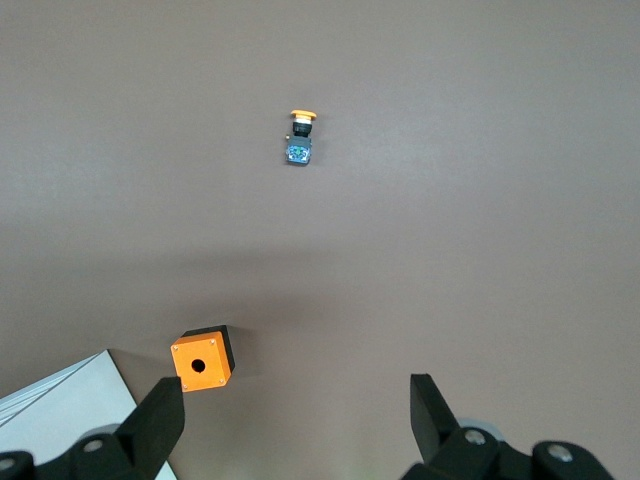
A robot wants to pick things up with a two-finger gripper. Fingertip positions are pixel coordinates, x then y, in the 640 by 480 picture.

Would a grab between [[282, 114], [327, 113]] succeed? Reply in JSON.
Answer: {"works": true}

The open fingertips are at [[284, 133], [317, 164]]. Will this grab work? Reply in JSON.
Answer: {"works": true}

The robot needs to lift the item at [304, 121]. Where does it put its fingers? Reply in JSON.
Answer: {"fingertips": [[284, 136], [319, 141]]}

